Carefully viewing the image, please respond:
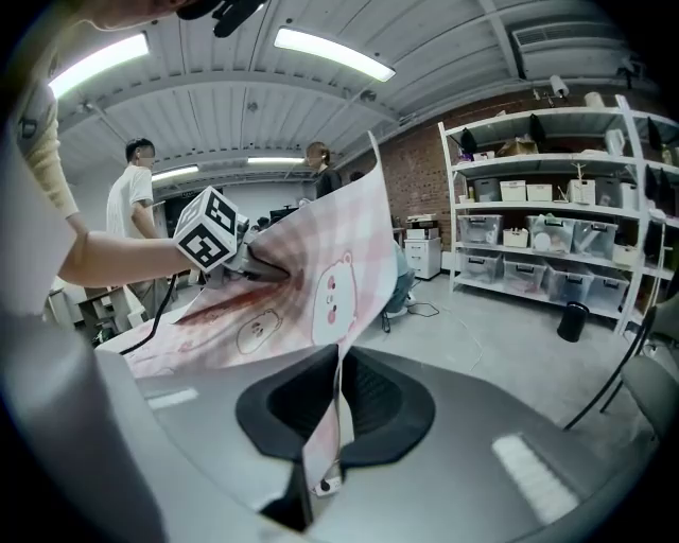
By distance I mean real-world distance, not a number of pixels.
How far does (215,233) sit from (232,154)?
12.848ft

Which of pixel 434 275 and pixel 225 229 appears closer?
pixel 225 229

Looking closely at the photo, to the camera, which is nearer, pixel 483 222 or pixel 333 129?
pixel 483 222

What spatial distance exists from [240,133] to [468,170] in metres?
3.55

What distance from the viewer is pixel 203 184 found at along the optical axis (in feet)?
10.49

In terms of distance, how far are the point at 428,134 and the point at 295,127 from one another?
232.0 centimetres

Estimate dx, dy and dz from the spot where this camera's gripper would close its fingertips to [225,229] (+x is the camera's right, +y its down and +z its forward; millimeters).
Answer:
(-148, -102, 75)

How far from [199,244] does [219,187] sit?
17.231 ft

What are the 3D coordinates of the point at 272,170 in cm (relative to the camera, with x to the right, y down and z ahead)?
(-186.5, -256.1, 366.7)

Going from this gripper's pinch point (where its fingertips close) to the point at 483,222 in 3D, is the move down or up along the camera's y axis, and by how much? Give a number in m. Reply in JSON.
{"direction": "up", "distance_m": 0.491}

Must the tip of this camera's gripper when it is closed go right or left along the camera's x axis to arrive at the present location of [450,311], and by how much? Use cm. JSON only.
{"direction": "right", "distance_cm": 108.0}

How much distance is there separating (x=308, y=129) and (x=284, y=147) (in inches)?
33.23

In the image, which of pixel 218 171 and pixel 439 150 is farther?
pixel 218 171

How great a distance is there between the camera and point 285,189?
181.59 inches

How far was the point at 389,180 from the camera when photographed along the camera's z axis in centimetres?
282.7

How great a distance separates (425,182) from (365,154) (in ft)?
5.50

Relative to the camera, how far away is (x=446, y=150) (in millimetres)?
1347

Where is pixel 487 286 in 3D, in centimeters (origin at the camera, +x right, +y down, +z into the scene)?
(158.4, 22.2, 138.5)

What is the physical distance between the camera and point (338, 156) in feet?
12.59

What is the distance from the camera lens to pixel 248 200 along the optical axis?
408.1 centimetres

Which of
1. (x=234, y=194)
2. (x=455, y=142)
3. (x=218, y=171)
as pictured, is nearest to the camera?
(x=455, y=142)

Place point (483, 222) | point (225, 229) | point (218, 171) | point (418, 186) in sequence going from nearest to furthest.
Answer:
point (225, 229), point (483, 222), point (418, 186), point (218, 171)

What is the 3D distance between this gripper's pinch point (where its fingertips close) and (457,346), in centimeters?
133.3

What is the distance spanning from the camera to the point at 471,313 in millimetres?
1260

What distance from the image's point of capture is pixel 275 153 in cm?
299.1

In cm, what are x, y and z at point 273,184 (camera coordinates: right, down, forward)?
(-212.6, -254.1, 436.7)

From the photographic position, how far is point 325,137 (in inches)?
113.79
